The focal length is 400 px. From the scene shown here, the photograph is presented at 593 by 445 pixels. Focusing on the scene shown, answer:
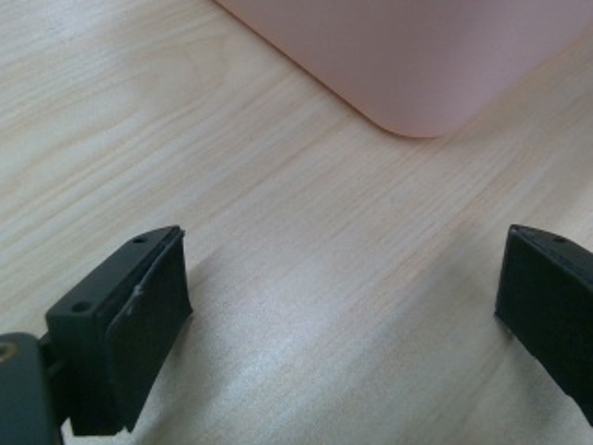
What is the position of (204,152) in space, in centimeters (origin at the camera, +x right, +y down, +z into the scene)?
(-3.4, -2.6, 15.0)

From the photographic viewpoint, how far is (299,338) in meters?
0.120

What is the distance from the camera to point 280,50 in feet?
0.576

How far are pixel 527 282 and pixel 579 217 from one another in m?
0.075

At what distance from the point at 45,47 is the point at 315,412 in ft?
0.594

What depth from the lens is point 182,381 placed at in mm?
114

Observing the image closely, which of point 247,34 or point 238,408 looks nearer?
point 238,408

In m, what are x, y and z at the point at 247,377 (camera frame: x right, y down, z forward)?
(-0.014, 0.044, 0.115)

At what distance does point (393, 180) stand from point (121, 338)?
10.8 cm

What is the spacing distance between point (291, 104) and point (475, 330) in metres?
0.106

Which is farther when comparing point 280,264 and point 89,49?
point 89,49

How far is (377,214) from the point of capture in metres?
0.140

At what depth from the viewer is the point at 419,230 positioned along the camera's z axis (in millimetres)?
137

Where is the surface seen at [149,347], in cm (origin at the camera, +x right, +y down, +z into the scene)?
(-2.8, 2.4, 7.7)

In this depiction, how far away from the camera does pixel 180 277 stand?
0.305 ft

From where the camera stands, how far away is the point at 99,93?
162mm

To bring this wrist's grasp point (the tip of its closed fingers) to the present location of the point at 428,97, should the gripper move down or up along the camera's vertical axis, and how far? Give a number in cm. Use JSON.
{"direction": "up", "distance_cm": 4.8}

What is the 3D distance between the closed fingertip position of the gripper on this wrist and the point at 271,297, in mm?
28

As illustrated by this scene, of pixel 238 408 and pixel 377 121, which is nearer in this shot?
pixel 238 408

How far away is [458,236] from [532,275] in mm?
51

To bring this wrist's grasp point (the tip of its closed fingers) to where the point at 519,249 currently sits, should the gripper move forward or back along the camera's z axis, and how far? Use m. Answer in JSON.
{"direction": "back", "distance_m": 0.024}

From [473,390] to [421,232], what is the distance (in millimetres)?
51

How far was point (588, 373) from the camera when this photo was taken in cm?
7.1

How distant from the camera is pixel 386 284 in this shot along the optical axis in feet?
0.421

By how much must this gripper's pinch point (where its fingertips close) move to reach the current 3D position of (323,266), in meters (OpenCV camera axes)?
(-0.003, 0.007, 0.017)
